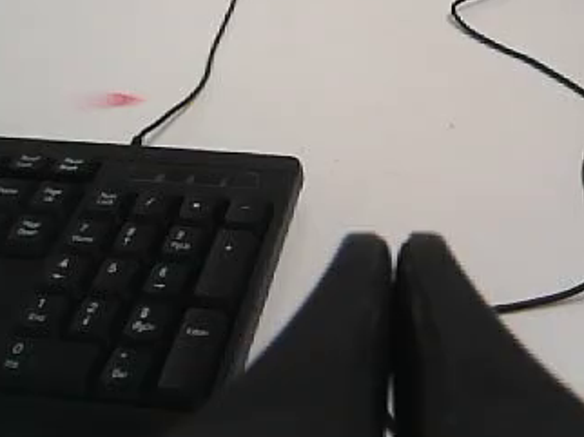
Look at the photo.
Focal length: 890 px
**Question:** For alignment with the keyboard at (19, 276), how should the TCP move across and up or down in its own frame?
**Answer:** left by 134 millimeters and down by 107 millimeters

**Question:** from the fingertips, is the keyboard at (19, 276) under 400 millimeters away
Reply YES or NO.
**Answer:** YES

